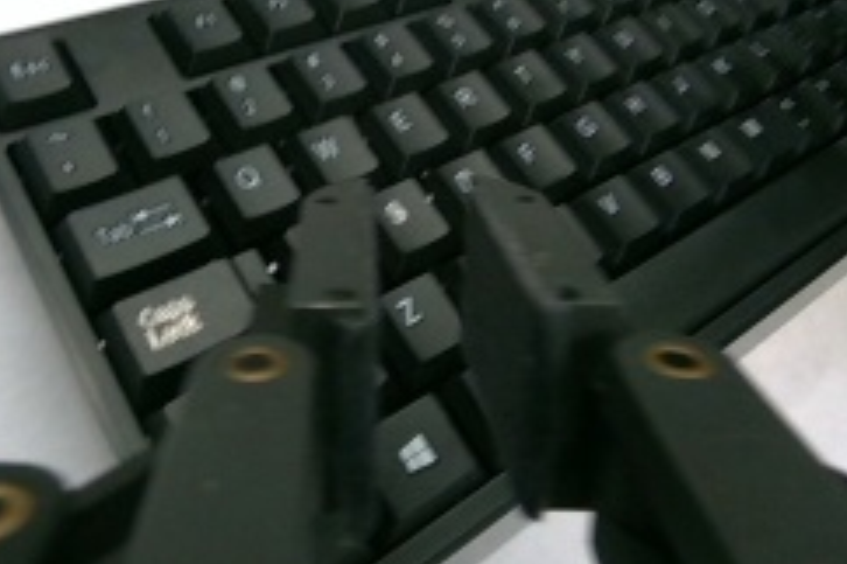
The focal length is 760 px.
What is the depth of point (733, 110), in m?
0.198
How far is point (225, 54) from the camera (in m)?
0.161
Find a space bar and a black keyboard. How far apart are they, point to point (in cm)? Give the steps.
Space bar: pixel (708, 267), depth: about 16.3 cm
Black keyboard: pixel (649, 54), depth: about 19.4 cm
Offset in the image plane: about 5.2 cm
Depth offset = 19.4 - 16.3 = 3.1 cm
Straight-line distance = sqrt(offset in the image plane^2 + depth offset^2) = sqrt(5.2^2 + 3.1^2) = 6.1 cm
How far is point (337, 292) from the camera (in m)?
0.077
